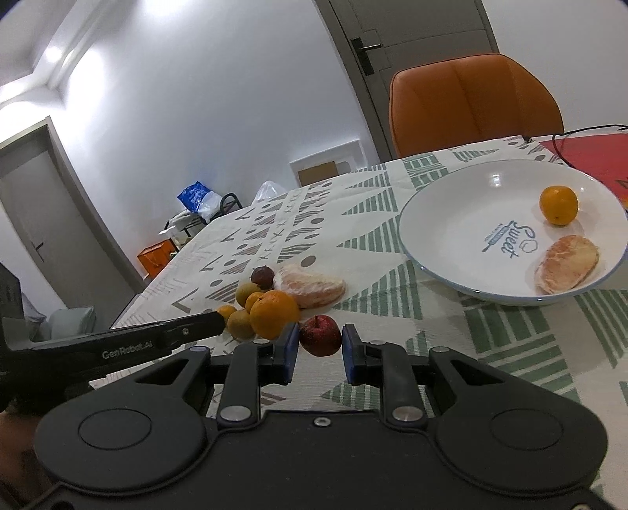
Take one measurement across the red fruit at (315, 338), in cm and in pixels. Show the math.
Real span ≈ 1.8 cm
Edges: (303, 346), (337, 327)
Span in the image = √((337 − 303)² + (346 − 327)²) = 39 px
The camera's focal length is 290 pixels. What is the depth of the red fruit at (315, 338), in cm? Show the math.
Distance from the camera = focal length × real span ÷ span in the image = 290 × 1.8 ÷ 39 = 13.4 cm
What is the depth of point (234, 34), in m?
1.291
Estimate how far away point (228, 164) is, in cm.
181.9
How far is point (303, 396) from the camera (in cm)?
18.3
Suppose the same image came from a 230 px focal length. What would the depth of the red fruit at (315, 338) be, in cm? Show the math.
Distance from the camera = focal length × real span ÷ span in the image = 230 × 1.8 ÷ 39 = 10.6 cm
